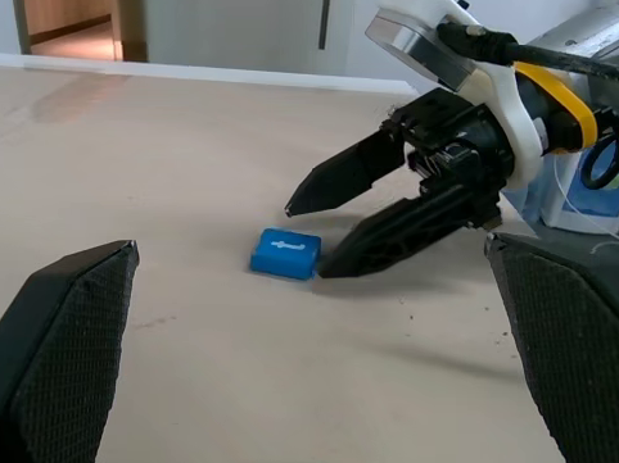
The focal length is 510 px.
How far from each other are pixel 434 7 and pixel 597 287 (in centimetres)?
17.0

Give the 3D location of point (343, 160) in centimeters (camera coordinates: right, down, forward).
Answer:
(1.9, -4.0, 28.7)

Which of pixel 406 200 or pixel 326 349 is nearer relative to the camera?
pixel 326 349

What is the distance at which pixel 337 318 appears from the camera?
22.2cm

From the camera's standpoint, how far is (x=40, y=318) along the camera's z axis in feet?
0.214

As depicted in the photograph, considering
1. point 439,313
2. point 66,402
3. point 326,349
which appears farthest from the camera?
point 439,313

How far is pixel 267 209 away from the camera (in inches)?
12.23

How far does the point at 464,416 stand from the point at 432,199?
0.313 ft

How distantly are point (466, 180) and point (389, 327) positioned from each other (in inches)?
2.95

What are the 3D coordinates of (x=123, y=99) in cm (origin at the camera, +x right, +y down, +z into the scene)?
(-19.4, -14.0, 51.5)

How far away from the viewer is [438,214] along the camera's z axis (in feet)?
0.764

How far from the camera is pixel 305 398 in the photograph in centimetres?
17.8

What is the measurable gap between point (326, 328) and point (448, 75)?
12.3cm

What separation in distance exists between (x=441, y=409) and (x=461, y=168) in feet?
0.349

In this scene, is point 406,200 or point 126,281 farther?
point 406,200

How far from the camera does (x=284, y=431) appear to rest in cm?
16.4

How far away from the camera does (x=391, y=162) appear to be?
0.294 meters

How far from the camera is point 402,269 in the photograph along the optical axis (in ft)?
0.865

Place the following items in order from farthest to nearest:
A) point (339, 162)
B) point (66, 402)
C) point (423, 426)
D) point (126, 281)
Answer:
point (339, 162), point (423, 426), point (126, 281), point (66, 402)

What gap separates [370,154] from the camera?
289 mm

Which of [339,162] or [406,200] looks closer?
[406,200]

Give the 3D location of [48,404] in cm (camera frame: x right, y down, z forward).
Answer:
(-3.3, 2.2, 6.2)

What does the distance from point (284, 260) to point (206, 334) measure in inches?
2.23
